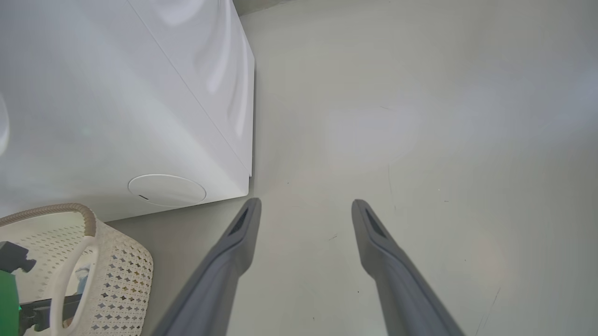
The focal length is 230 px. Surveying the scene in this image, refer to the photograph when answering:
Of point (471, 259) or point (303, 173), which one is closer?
point (471, 259)

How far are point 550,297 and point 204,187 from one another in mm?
449

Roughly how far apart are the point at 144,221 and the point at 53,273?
194mm

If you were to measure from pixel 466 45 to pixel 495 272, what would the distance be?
1.510ft

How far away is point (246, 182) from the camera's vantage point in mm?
382

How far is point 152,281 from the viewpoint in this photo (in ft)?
1.173

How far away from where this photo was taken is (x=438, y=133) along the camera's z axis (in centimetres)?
38.3

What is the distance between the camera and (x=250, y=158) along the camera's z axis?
42.6 centimetres

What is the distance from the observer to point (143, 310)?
0.325m

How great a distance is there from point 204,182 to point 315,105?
27.7 cm

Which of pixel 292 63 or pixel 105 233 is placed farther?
pixel 292 63

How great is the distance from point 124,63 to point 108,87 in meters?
0.031

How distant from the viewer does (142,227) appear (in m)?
0.414

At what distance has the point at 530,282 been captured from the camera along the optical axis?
0.826 feet

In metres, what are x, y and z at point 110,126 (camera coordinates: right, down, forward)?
(-0.189, -0.041, 0.223)

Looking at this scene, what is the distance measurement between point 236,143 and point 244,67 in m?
0.227

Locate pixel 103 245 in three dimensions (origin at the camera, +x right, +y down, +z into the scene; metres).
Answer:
(-0.247, 0.099, 0.280)

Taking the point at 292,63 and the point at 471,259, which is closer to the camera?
the point at 471,259

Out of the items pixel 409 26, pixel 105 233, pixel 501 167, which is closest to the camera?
pixel 105 233

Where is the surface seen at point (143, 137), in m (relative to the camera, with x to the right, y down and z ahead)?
(-0.168, -0.032, 0.242)

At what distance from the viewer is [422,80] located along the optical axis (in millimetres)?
456

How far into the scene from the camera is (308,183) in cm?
38.9

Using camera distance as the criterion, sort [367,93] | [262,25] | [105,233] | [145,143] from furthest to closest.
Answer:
[262,25], [367,93], [105,233], [145,143]
